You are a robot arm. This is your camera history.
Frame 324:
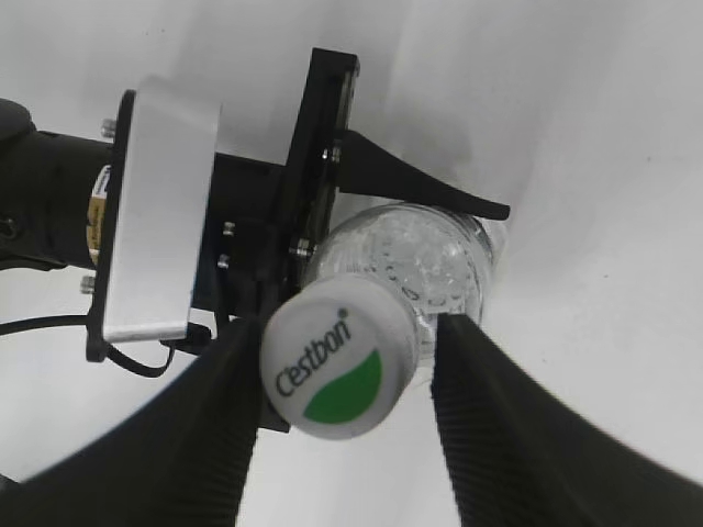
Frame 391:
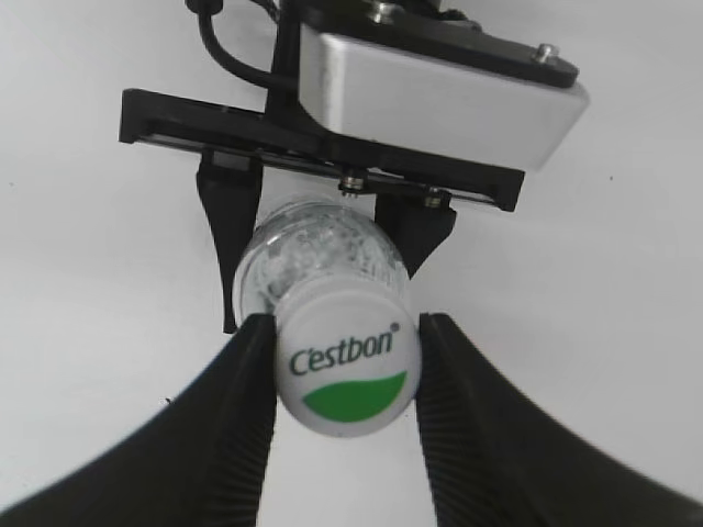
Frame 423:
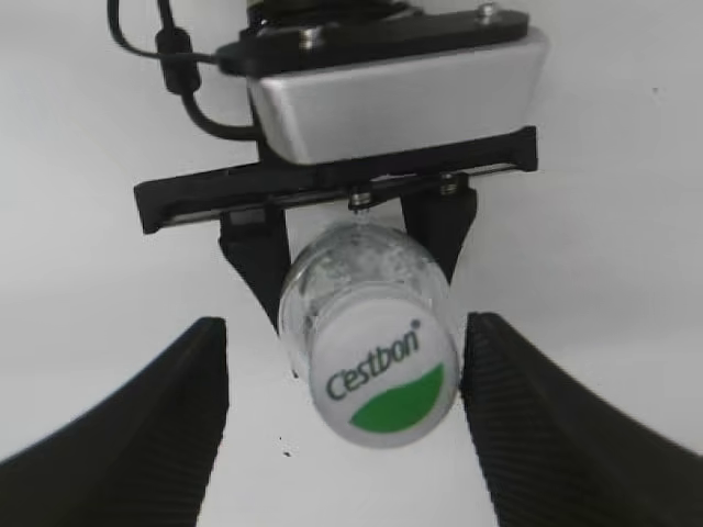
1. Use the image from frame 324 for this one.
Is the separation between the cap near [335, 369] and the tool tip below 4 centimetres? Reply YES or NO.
YES.
